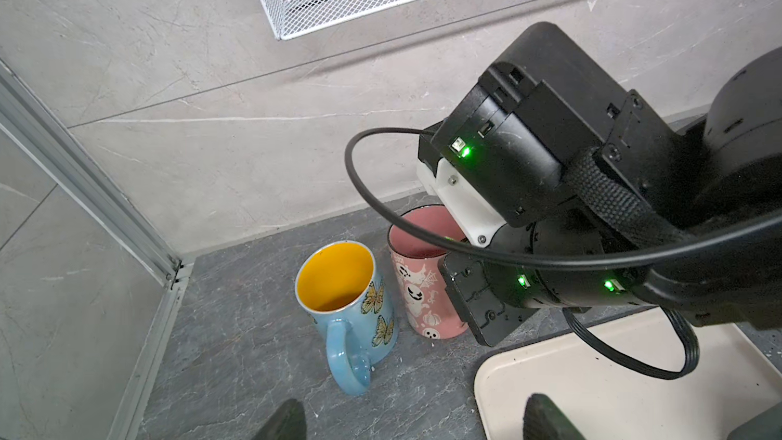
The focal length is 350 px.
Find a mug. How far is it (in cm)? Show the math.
Position in the image: (329, 290)
Edge pixels: (321, 248), (375, 363)
Apparent size = sqrt((375 - 321)^2 + (363 - 248)^2) = 127 px
Actual size ≈ 13.2 cm
Depth = focal length * actual size / apparent size = 350 * 13.2 / 127 = 36.4 cm
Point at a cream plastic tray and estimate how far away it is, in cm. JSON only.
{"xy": [655, 427], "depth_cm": 31.3}
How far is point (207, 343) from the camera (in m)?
0.466
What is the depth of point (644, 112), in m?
0.149
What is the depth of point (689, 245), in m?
0.108
